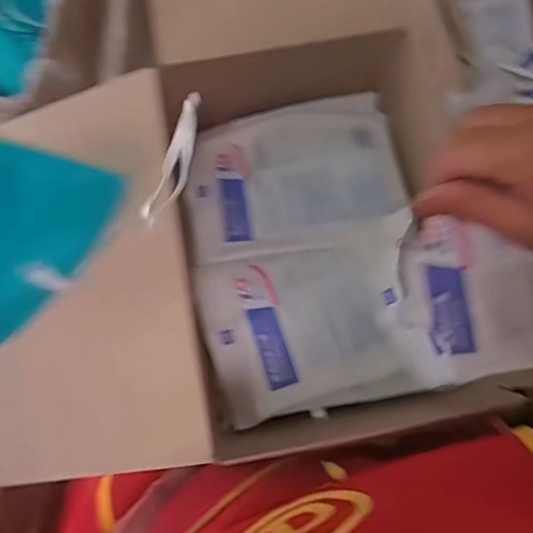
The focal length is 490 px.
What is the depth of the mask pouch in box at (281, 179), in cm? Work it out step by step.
Edges: (184, 203), (394, 150)
Physical size ≈ 18.7 cm
Size in pixels = √((394 − 184)² + (203 − 150)²) = 217 px
Distance = focal length × physical size ÷ size in pixels = 490 × 18.7 ÷ 217 = 42.2 cm
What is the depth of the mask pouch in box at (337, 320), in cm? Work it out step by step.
Edges: (220, 388), (424, 335)
Physical size ≈ 15.7 cm
Size in pixels = √((424 − 220)² + (388 − 335)²) = 211 px
Distance = focal length × physical size ÷ size in pixels = 490 × 15.7 ÷ 211 = 36.5 cm
